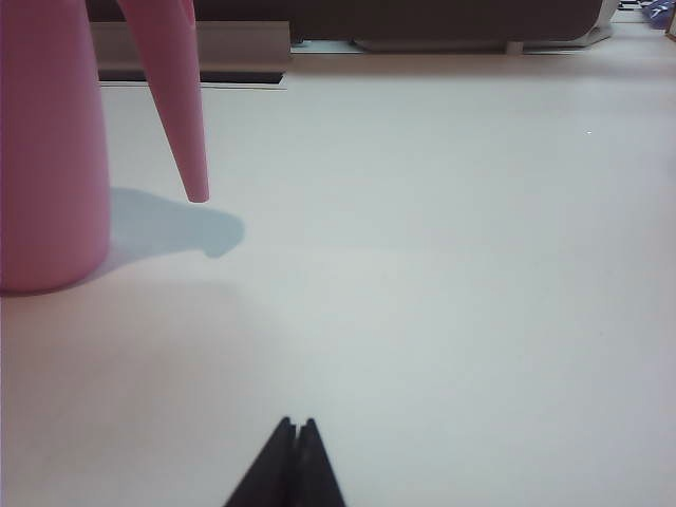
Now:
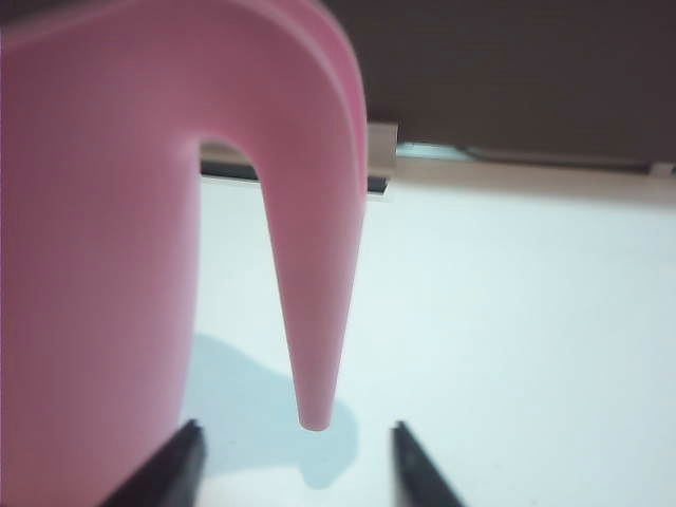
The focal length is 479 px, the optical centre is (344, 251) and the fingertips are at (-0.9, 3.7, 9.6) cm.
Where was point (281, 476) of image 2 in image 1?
[187, 255]
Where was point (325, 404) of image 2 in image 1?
[200, 173]
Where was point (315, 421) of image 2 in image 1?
[196, 196]
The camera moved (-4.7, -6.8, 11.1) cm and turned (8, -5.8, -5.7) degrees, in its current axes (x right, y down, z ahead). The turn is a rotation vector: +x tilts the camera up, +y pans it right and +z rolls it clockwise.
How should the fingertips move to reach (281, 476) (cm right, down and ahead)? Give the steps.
Same point in image 1: (187, 255)
Lens distortion: small
Without the rotation = (187, 255) rotated by (-8, 5.8, 5.7) degrees = (235, 308)
Disparity in y = 308 - 476 = -168 px
Pixels from centre = 308 - 251 = 57 px
Depth = (focal length · move down - pixels from centre · move ahead) / disparity = (479 · (-6.8) - 57 · 11.1) / (-168) = (-3257.2 - 632.7) / (-168) = -3889.9 / (-168) = 23.2 cm
Right of the camera = (x - centre x) · depth / focal length = (281 - 344) · 23.2 / 479 = -3.1 cm
Down from the camera = (y - centre y) · depth / focal length = (476 - 251) · 23.2 / 479 = 10.9 cm
Offset = (right, down, depth) - fingertips = (-3.1, 10.9, 23.2) - (-0.9, 3.7, 9.6) = (-2.2, 7.2, 13.6) cm
Is that point where the fingertips would close? no
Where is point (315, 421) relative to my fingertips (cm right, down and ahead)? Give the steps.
Same point in image 1: (196, 196)
Lens distortion: small
Without the rotation = (196, 196) rotated by (-8, 5.8, 5.7) degrees = (251, 252)
Disparity in y = 252 - 421 = -169 px
Pixels from centre = 252 - 251 = 1 px
Depth = (focal length · move down - pixels from centre · move ahead) / disparity = (479 · (-6.8) - 1 · 11.1) / (-169) = (-3257.2 - 11.1) / (-169) = -3268.3 / (-169) = 19.3 cm
Right of the camera = (x - centre x) · depth / focal length = (315 - 344) · 19.3 / 479 = -1.2 cm
Down from the camera = (y - centre y) · depth / focal length = (421 - 251) · 19.3 / 479 = 6.8 cm
Offset = (right, down, depth) - fingertips = (-1.2, 6.8, 19.3) - (-0.9, 3.7, 9.6) = (-0.3, 3.1, 9.7) cm
Is that point where the fingertips would close? no
